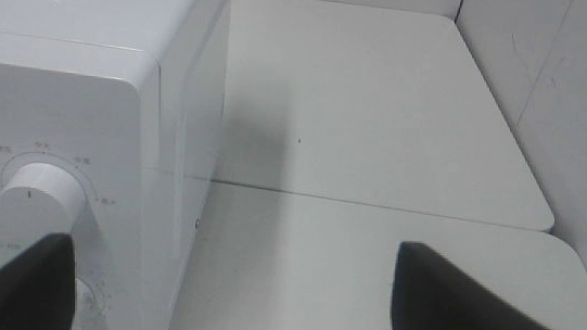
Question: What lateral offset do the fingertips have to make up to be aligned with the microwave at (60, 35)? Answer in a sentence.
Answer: I'd say 7.9 cm to the left.

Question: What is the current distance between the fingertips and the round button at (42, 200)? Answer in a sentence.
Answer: The gap is 15.2 cm.

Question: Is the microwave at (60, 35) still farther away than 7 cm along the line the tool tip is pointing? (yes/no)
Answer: Yes.

